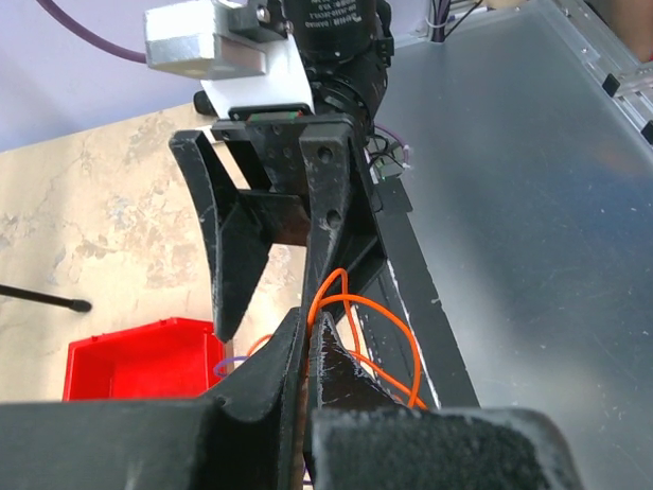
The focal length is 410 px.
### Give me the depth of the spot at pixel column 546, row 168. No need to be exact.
0.63 meters

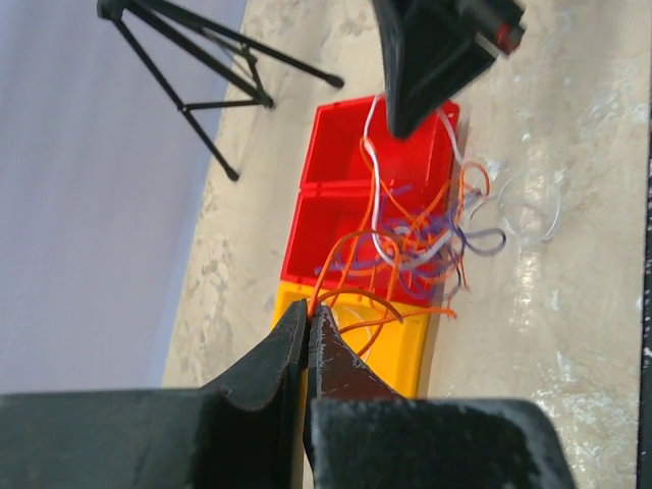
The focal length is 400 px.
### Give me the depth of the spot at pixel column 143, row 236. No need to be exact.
0.74 meters

